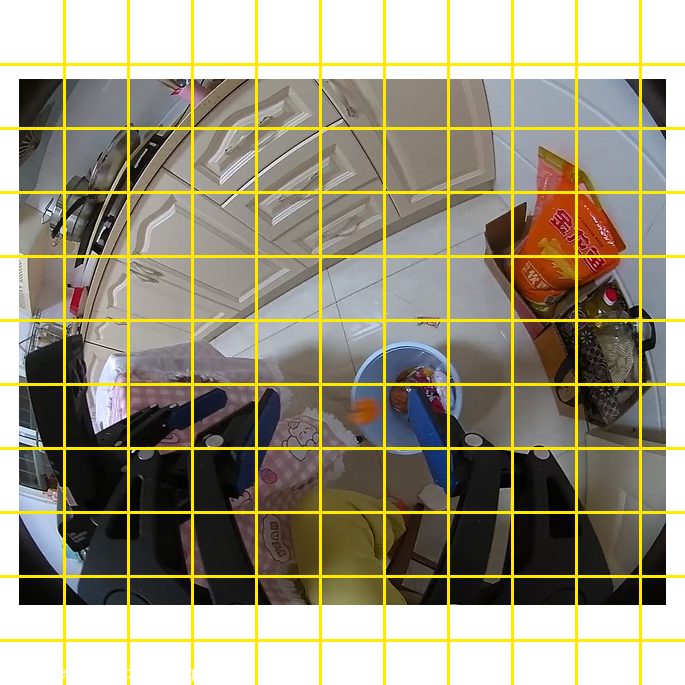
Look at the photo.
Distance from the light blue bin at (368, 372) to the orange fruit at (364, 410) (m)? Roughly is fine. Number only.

0.09

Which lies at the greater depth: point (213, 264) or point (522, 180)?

point (213, 264)

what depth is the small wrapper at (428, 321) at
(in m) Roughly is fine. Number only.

0.79

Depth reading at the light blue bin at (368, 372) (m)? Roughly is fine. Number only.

0.58

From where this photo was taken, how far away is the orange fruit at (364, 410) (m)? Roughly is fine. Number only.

0.56

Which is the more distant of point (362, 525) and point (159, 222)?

point (159, 222)

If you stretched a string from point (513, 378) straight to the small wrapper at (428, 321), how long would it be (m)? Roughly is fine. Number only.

0.34

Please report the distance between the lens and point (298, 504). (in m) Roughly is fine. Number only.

0.32

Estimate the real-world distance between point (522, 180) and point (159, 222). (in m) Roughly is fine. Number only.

1.09

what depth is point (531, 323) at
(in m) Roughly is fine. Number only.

0.54

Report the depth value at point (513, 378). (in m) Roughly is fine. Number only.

0.62

